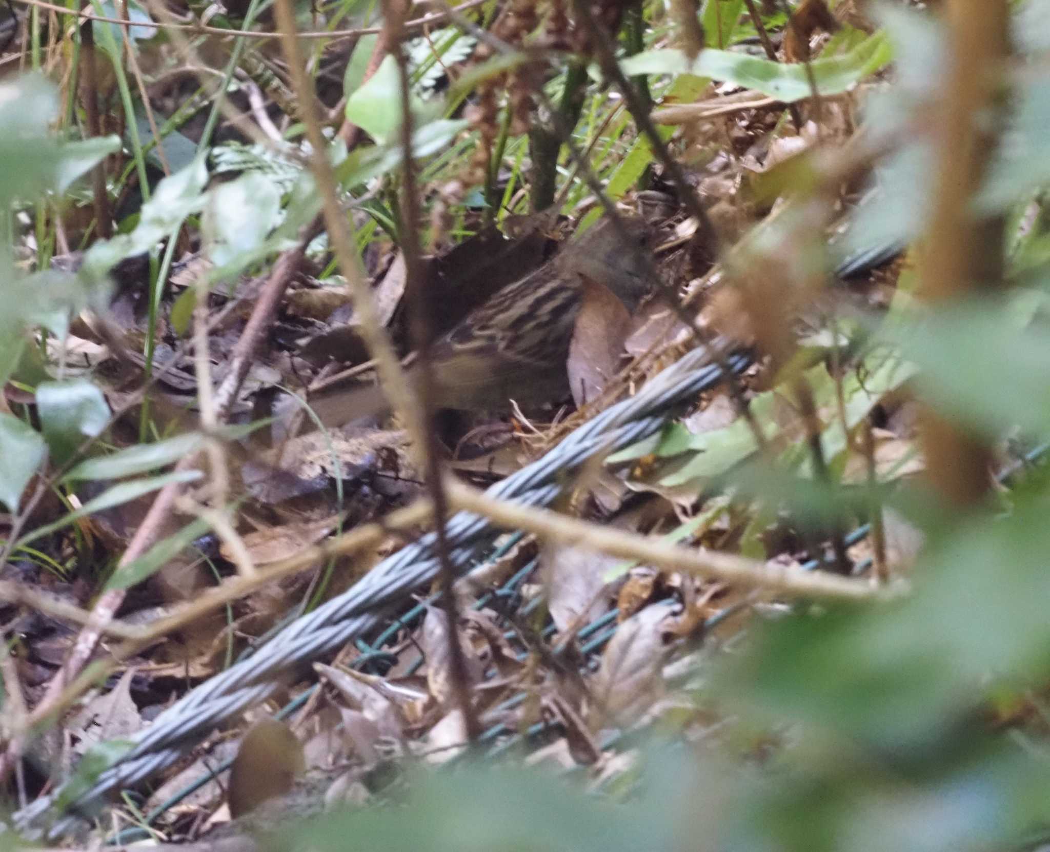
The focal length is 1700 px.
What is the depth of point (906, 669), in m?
0.384
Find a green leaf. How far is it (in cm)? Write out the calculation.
Position in the image: (770, 69)
Opposite edges: (621, 65), (887, 63)
Apparent span = √((887 - 621)² + (65 - 63)²) = 266 px
Physical span ≈ 12.5 cm
Distance = focal length · physical span / apparent span = 1700 · 12.5 / 266 = 79.9 cm
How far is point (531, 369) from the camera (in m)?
0.982
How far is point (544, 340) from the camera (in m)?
0.986
